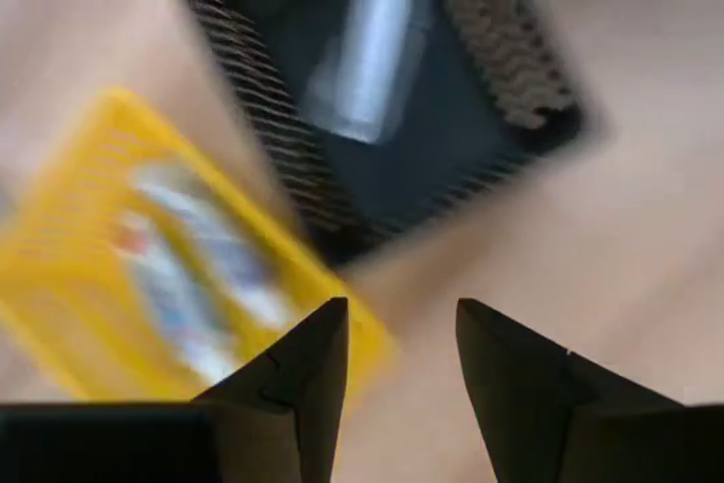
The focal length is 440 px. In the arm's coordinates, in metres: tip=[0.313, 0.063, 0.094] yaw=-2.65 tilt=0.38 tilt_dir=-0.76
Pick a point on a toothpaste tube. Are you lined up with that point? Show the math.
Toothpaste tube: pixel (172, 295)
Going straight down, the gripper lands at: (414, 288)
Gap right in the image ≈ -0.112 m
Gap up in the image ≈ -0.002 m
Image right, in the arm's axes = (cos(yaw), sin(yaw)) = (cos(-2.65), sin(-2.65)) = (-0.882, -0.472)
Image up, in the arm's axes = (-sin(yaw), cos(yaw)) = (0.472, -0.882)
Move = gap right * image right + gap up * image up = -0.112 * (-0.882, -0.472) + (-0.002) * (0.472, -0.882) = (0.098, 0.055) m
New position = tip + move = (0.313, 0.063) + (0.098, 0.055) = (0.411, 0.118) m
Distance to move = sqrt(0.098^2 + 0.055^2) = 0.112 m
Lined up (within 0.02 m)? 0.112 >= 0.02, so no
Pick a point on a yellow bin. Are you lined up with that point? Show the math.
Yellow bin: pixel (56, 289)
Going straight down, the gripper lands at: (414, 288)
Gap right in the image ≈ -0.171 m
Gap up in the image ≈ 0.001 m
Image right, in the arm's axes = (cos(yaw), sin(yaw)) = (cos(-2.65), sin(-2.65)) = (-0.882, -0.472)
Image up, in the arm's axes = (-sin(yaw), cos(yaw)) = (0.472, -0.882)
Move = gap right * image right + gap up * image up = -0.171 * (-0.882, -0.472) + 0.001 * (0.472, -0.882) = (0.151, 0.080) m
New position = tip + move = (0.313, 0.063) + (0.151, 0.080) = (0.464, 0.143) m
Distance to move = sqrt(0.151^2 + 0.080^2) = 0.171 m
Lined up (within 0.02 m)? 0.171 >= 0.02, so no
